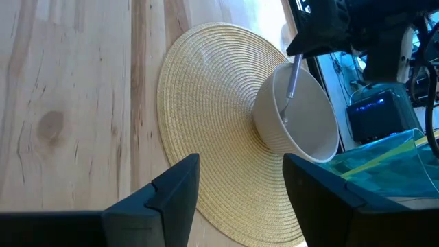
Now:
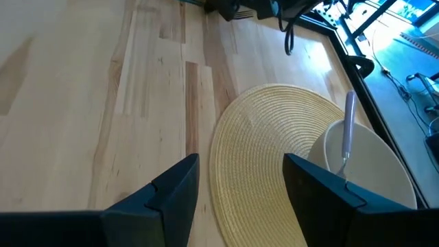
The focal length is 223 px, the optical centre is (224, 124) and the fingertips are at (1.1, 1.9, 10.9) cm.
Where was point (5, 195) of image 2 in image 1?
out of view
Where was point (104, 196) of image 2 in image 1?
[26, 113]
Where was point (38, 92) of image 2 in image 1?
out of view
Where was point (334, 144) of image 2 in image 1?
[281, 83]
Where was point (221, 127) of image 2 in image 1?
[171, 56]
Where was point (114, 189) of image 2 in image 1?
[39, 107]
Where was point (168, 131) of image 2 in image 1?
[109, 51]
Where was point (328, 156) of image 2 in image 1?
[276, 97]
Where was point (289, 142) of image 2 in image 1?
[239, 82]
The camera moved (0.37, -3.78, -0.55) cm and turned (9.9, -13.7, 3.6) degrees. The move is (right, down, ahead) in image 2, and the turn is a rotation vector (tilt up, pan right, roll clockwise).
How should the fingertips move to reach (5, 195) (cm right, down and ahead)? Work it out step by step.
Match in image 1: out of view, so can't triangulate
Estimated depth ≈ 19.0 cm
Right of the camera ≈ -18.8 cm
Down from the camera ≈ 6.2 cm
From the fingertips = (right, down, depth) − fingertips = (-18.8, 6.2, 19.0) − (1.1, 1.9, 10.9) = (-19.9, 4.3, 8.1) cm
If I closed now, would that point be between the fingertips? no
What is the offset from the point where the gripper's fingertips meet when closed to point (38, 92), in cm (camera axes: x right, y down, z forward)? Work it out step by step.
Match in image 1: out of view, so can't triangulate
Estimated depth ≈ 24.4 cm
Right of the camera ≈ -20.7 cm
Down from the camera ≈ -3.5 cm
From the fingertips = (right, down, depth) − fingertips = (-20.7, -3.5, 24.4) − (1.1, 1.9, 10.9) = (-21.8, -5.4, 13.5) cm
If I closed now, would that point be between the fingertips? no
